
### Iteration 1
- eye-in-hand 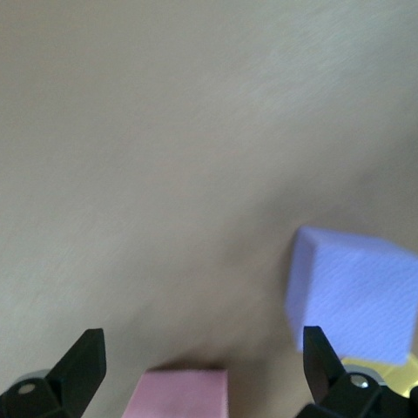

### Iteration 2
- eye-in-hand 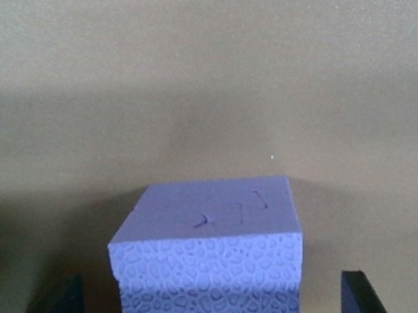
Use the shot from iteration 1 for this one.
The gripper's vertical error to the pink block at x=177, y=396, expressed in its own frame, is 7 cm down.
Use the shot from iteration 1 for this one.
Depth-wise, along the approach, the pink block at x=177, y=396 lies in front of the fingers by 5 cm.
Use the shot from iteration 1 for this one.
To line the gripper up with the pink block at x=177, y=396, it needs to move 2 cm to the left.
